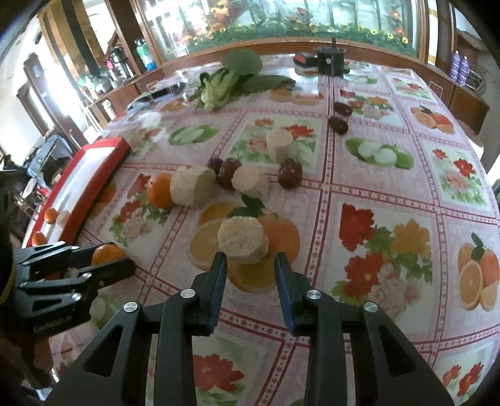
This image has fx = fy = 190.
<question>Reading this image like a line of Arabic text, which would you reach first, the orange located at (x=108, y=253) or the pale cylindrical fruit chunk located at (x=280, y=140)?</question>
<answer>the pale cylindrical fruit chunk</answer>
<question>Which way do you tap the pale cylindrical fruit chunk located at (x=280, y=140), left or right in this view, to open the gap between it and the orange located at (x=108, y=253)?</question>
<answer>right</answer>
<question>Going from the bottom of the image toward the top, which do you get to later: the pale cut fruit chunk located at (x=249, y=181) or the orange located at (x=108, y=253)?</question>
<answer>the pale cut fruit chunk</answer>
